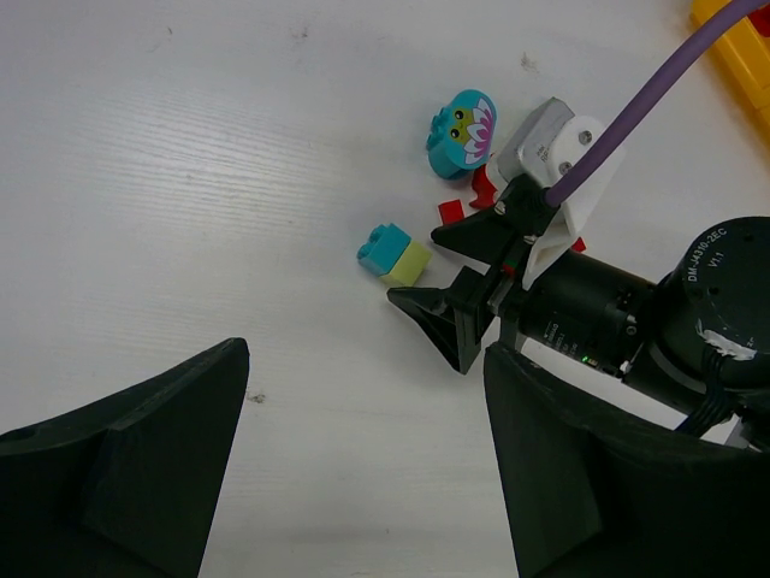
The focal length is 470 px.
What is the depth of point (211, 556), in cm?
32.5
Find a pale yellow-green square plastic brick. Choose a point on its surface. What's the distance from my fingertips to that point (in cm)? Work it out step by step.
Where the fingertips would meet: pixel (362, 349), depth ≈ 14.9 cm
Pale yellow-green square plastic brick: pixel (407, 270), depth ≈ 33.7 cm
Forward = object depth − fingertip depth = 33.7 − 14.9 = 18.8 cm
Right of the fingertips ≈ 2.5 cm
Down from the fingertips ≈ -3.5 cm
Distance = √(forward² + right² + down²) = √(18.8² + 2.5² + (-3.5)²) = 19.3 cm
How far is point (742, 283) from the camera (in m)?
0.16
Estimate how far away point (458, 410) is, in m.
0.38
